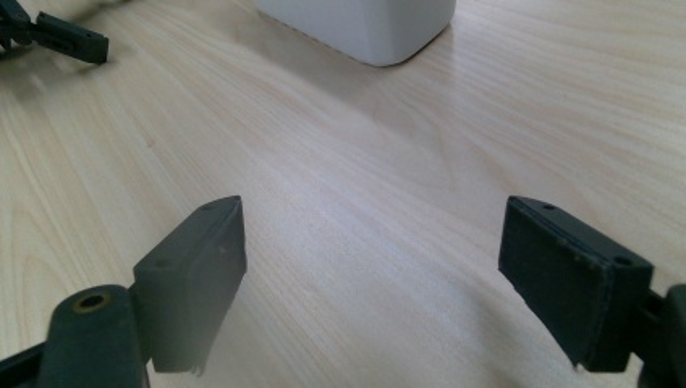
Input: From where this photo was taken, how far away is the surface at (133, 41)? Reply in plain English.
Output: The image puts the surface at (133, 41) at a depth of 278 mm.
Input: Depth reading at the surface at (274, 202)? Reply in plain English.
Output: From the viewpoint of this photo, the surface at (274, 202) is 167 mm away.
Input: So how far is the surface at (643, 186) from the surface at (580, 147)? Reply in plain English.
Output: From the surface at (643, 186) to the surface at (580, 147) it is 27 mm.
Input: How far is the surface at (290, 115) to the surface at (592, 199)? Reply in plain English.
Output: The surface at (290, 115) and the surface at (592, 199) are 148 mm apart.
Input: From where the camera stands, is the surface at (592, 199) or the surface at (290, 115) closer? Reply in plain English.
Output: Between the surface at (592, 199) and the surface at (290, 115), the one closer to the camera is the surface at (592, 199).
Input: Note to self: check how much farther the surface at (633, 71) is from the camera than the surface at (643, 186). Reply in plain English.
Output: The difference in camera distance, the surface at (633, 71) minus the surface at (643, 186), is 30 mm.
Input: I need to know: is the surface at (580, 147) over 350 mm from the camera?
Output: Nope
